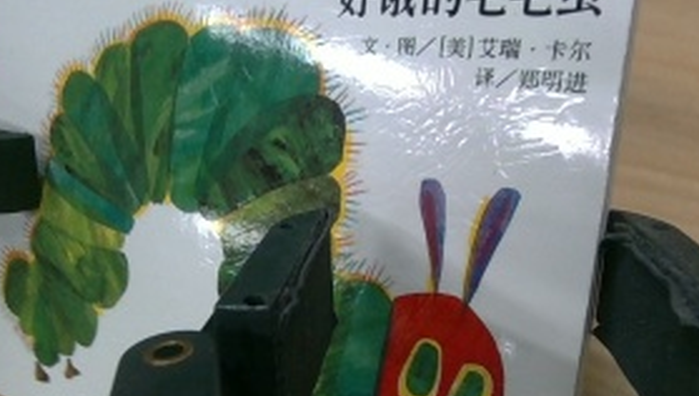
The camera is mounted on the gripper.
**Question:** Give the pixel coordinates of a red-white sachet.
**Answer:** no red-white sachet visible

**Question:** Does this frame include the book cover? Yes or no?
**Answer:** yes

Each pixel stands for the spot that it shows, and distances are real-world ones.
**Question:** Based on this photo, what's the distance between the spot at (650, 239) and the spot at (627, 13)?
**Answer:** 33 millimetres

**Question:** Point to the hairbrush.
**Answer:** not found

